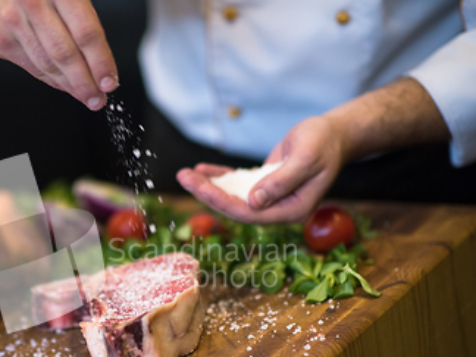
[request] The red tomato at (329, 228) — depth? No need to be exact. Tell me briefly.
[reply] Maybe 33 inches.
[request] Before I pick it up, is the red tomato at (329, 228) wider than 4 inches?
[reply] No.
